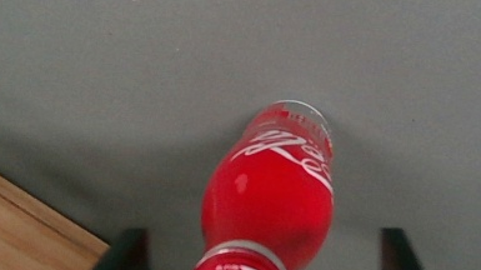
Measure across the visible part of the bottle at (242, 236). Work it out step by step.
Real size ≈ 4.3 cm
Opposite edges: (203, 227), (315, 253)
Size in pixels = √((315 - 203)² + (253 - 227)²) = 115 px
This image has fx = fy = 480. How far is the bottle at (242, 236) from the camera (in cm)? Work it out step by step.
Depth = focal length × real size / size in pixels = 480 × 4.3 / 115 = 17.9 cm
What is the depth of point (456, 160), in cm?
30.1
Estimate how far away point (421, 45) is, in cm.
29.2
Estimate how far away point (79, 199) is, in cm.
32.0
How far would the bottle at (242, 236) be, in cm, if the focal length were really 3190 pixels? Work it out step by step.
Depth = focal length × real size / size in pixels = 3190 × 4.3 / 115 = 119.3 cm
